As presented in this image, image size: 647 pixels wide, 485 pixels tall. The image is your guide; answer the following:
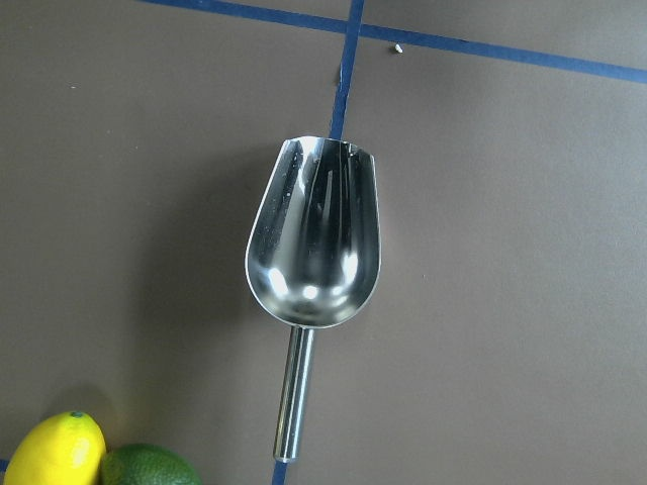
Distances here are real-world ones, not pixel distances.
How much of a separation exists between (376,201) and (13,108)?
304mm

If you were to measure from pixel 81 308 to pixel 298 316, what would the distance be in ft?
0.615

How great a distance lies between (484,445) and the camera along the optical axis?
38.6 cm

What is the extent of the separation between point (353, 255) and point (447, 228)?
0.088m

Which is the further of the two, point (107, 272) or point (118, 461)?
point (107, 272)

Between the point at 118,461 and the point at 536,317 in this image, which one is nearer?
the point at 118,461

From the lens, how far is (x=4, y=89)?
0.379m

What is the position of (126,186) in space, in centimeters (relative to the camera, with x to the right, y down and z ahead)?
(-16.1, -4.5, 38.1)

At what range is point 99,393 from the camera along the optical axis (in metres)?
0.385

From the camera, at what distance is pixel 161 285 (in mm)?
383

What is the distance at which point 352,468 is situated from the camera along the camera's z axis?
0.387m

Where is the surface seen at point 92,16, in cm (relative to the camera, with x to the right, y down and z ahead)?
(-18.8, -18.2, 37.8)

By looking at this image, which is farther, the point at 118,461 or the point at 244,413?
the point at 244,413

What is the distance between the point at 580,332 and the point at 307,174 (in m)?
0.259

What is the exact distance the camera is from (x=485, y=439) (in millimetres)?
386

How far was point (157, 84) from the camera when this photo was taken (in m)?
0.379

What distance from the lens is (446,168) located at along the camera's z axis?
1.249 ft

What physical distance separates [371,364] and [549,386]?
0.486ft

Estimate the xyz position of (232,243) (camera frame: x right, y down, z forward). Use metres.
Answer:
(-0.076, 0.002, 0.382)

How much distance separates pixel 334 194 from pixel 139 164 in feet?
0.533

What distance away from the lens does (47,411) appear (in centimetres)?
38.5
